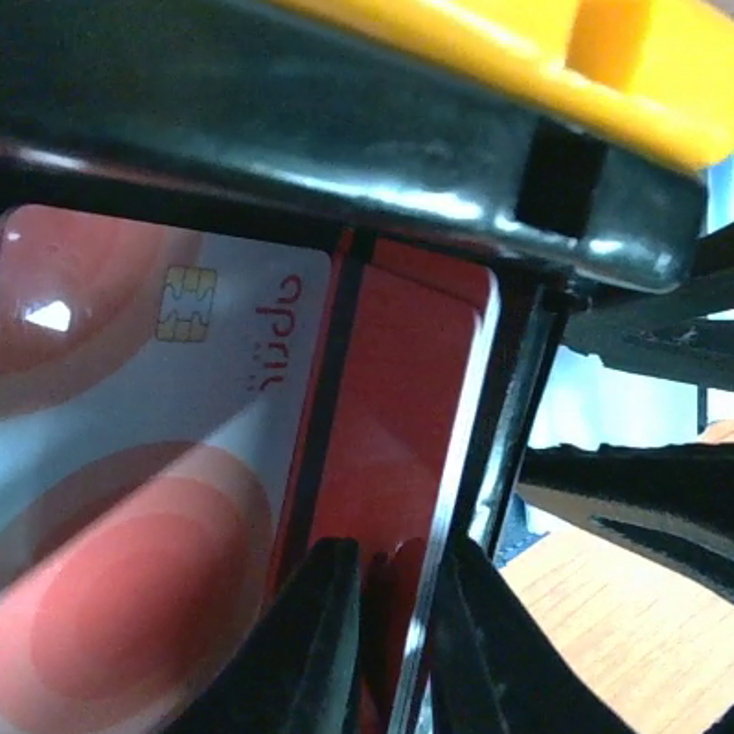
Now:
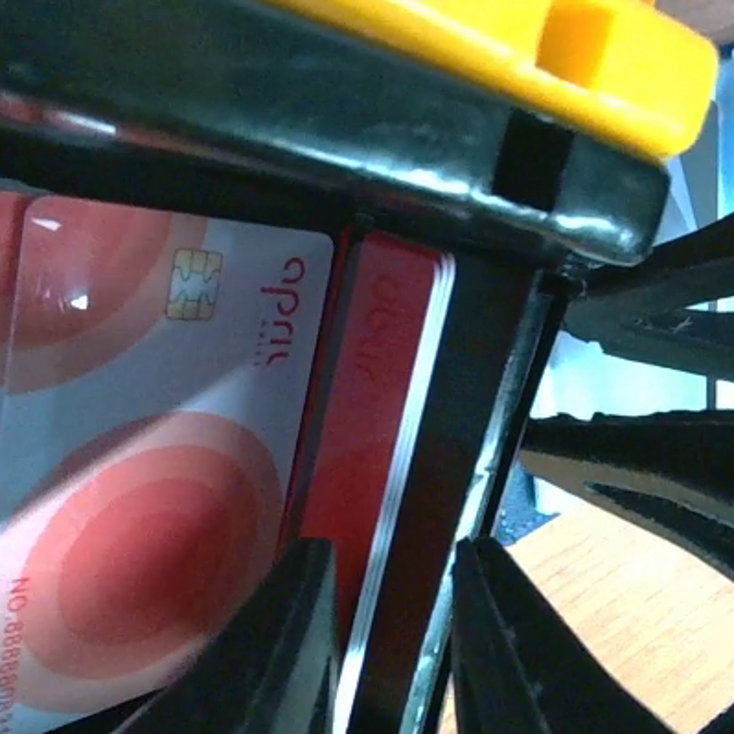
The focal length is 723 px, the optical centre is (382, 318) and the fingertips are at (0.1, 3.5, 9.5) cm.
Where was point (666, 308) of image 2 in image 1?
[672, 319]
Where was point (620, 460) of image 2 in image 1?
[632, 498]
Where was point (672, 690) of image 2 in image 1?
[666, 703]
